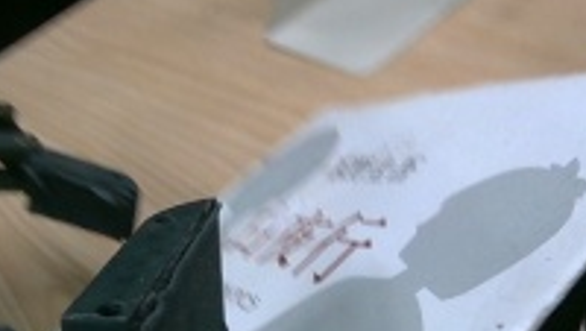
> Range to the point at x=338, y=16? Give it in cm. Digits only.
35.8
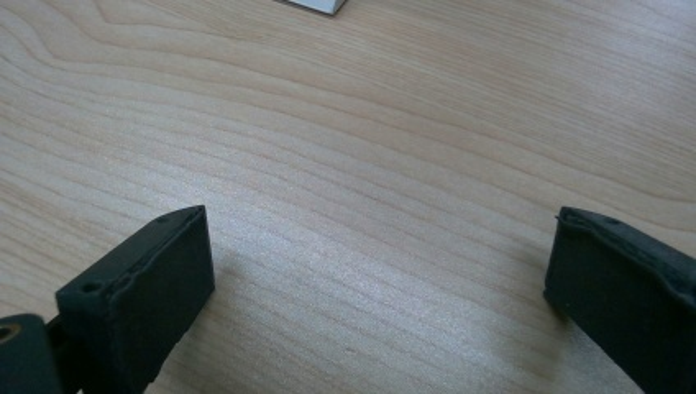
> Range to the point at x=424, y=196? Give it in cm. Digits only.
11.3
